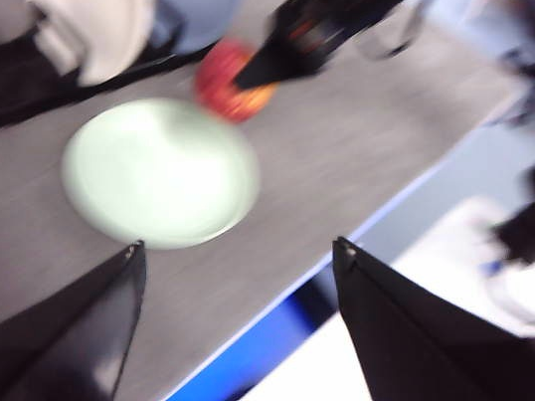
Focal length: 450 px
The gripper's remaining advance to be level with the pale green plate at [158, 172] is 36.3 cm.
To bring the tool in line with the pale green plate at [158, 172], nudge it left.
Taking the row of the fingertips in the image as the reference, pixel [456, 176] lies above it.
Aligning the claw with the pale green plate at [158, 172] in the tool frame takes 9.3 cm left and 11.9 cm down.
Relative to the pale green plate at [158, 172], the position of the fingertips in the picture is lower.
